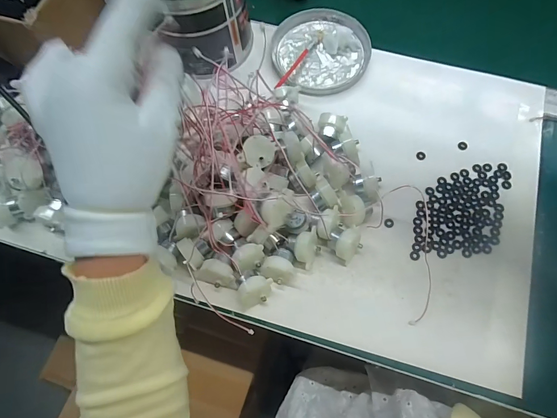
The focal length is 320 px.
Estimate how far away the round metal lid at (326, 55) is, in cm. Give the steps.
Edge pixels: (270, 51), (371, 51)
Actual span ≈ 13.5 cm
Span in pixels = 371 - 270 = 101 px
Distance from the camera = focal length * actual span / span in pixels = 320 * 13.5 / 101 = 42.8 cm
